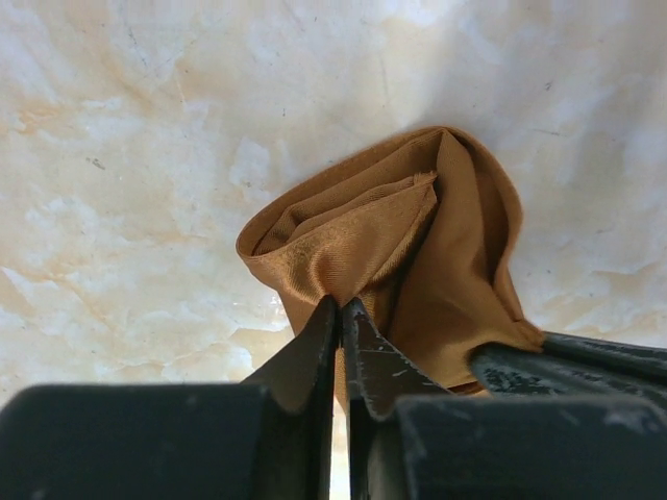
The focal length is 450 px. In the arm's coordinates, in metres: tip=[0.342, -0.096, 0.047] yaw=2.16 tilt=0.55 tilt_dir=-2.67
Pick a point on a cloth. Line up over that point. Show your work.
Cloth: pixel (390, 233)
Spot straight below the gripper: (335, 273)
Gap right in the image ~ 0.016 m
Gap up in the image ~ 0.025 m
Image right, in the arm's axes = (cos(yaw), sin(yaw)) = (cos(2.16), sin(2.16)) = (-0.556, 0.831)
Image up, in the arm's axes = (-sin(yaw), cos(yaw)) = (-0.831, -0.556)
Move = gap right * image right + gap up * image up = 0.016 * (-0.556, 0.831) + 0.025 * (-0.831, -0.556) = (-0.030, -0.001) m
Goal = tip + move = (0.342, -0.096) + (-0.030, -0.001) = (0.312, -0.097) m
Length of the move = sqrt((-0.030)**2 + (-0.001)**2) = 0.030 m
Lined up to begin with (within 0.02 m)? 0.030 >= 0.02, so no
